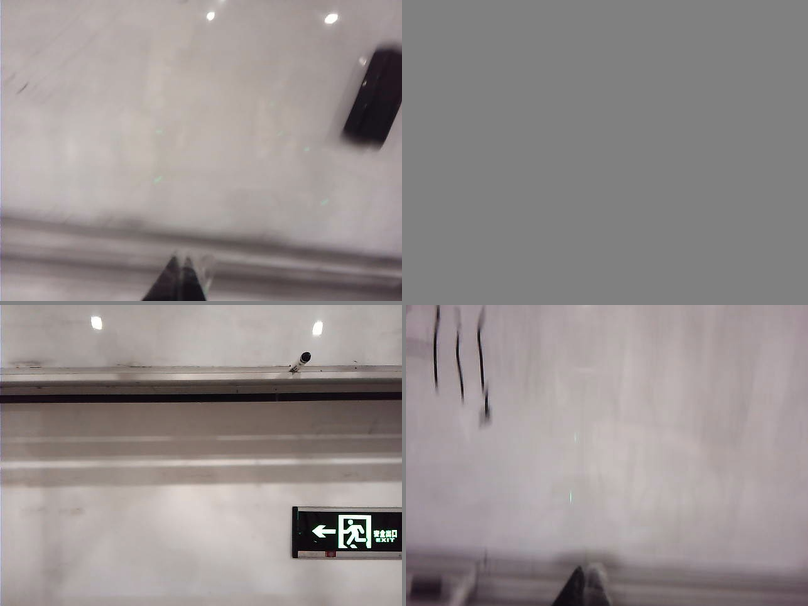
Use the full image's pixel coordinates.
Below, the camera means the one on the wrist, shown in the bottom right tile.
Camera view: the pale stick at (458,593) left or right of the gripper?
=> Left
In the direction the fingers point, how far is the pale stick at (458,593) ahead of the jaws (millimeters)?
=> 173 millimeters
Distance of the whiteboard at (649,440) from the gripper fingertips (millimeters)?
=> 320 millimeters
